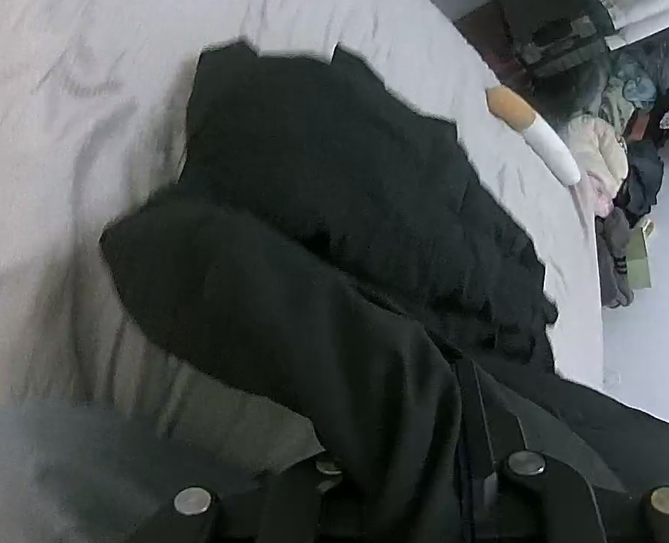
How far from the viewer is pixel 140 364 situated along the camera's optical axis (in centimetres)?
34.3

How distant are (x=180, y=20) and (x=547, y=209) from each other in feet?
3.166

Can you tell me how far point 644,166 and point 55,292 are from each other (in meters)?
2.403

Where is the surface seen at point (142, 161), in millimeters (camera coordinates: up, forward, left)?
(94, 384, 176)

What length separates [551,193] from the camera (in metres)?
1.139

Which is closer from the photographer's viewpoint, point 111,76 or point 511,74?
point 111,76

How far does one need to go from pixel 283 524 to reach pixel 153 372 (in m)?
0.312

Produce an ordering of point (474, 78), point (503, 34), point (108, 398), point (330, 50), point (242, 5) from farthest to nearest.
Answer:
1. point (503, 34)
2. point (474, 78)
3. point (330, 50)
4. point (242, 5)
5. point (108, 398)

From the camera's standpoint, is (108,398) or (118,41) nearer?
(108,398)

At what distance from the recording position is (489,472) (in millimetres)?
78

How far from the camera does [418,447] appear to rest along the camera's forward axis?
89 millimetres

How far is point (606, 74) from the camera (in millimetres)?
1920

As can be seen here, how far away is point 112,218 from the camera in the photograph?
352 millimetres

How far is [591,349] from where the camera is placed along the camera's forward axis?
102.6 centimetres

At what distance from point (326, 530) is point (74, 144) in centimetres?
37.5

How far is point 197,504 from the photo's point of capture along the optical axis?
0.077 metres

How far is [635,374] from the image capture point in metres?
1.807

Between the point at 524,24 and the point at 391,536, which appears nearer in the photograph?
the point at 391,536

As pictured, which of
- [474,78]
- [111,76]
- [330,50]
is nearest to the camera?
[111,76]

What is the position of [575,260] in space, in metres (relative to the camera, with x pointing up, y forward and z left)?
(0.025, 1.126, -0.640)

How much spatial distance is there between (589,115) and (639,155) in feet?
1.093

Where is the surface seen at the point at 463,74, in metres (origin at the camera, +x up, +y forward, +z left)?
(0.450, 0.961, -0.280)

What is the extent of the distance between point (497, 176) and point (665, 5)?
1.096 m
